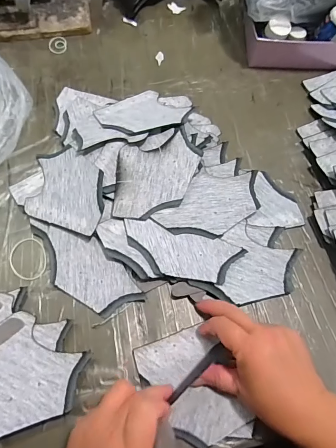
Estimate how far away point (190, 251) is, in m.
0.403
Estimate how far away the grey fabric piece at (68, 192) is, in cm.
44.4
